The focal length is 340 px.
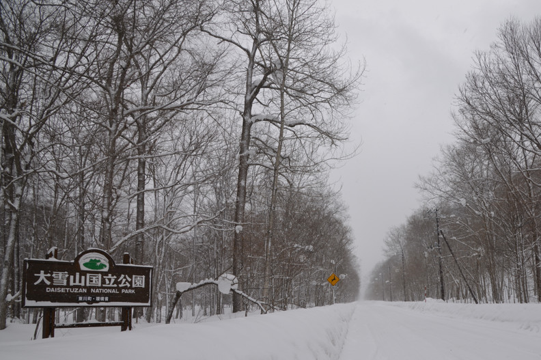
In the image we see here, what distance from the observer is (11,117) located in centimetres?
604

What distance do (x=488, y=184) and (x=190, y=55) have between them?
2269 centimetres

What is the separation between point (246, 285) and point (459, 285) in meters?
32.8

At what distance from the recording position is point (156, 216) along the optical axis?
1861 cm

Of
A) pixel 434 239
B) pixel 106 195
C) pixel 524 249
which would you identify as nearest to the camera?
pixel 106 195

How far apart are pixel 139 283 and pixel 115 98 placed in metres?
4.28

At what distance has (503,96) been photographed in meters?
14.4

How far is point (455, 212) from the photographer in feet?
127

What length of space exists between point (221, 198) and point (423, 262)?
130 feet

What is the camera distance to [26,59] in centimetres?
627

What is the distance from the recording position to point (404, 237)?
205ft

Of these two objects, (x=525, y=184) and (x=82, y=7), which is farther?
(x=525, y=184)

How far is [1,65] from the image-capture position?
30.3ft

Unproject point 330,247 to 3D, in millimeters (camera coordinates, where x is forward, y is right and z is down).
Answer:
(31531, 5475, 6194)

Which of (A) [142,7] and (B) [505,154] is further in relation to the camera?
(B) [505,154]

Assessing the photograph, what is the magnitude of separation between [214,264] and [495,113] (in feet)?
63.6

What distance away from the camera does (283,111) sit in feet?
40.2

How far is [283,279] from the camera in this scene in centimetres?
1455

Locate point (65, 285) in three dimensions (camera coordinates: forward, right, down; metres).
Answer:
(4.21, -2.50, 1.30)

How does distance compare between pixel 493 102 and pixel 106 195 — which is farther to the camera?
pixel 493 102

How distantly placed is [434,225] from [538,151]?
34.1 m

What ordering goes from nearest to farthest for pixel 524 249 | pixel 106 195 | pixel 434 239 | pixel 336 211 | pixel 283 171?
pixel 106 195, pixel 283 171, pixel 524 249, pixel 336 211, pixel 434 239

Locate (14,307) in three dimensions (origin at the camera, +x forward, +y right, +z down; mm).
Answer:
(18016, -13388, 6685)
